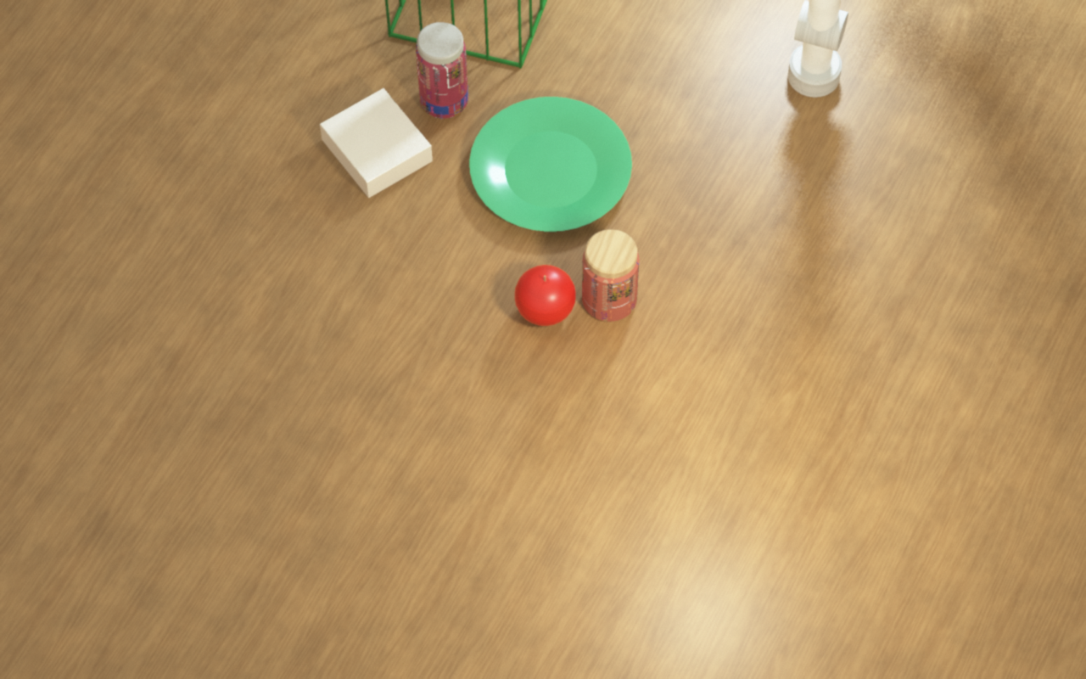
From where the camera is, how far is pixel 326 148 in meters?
3.195

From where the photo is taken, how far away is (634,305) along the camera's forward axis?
3.058 metres

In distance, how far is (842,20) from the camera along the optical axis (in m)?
3.124

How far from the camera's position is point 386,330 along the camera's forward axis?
305.7cm

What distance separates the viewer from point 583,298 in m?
3.054

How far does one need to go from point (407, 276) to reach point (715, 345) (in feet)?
1.304

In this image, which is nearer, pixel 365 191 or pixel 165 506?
pixel 165 506

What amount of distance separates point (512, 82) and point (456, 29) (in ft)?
0.494

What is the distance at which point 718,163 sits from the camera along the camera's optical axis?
3180mm

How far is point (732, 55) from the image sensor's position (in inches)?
128.60

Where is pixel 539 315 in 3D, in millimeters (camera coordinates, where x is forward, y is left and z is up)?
(3013, 5, 30)

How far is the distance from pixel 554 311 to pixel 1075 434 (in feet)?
2.129

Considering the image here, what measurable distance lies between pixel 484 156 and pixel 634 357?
347mm

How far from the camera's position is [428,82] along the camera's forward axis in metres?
3.151

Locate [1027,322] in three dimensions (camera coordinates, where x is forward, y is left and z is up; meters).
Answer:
(3.058, -0.603, 0.022)

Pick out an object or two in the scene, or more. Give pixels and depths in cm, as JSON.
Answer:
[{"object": "jar", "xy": [610, 275], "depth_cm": 296.6}]

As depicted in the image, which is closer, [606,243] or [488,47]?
[606,243]
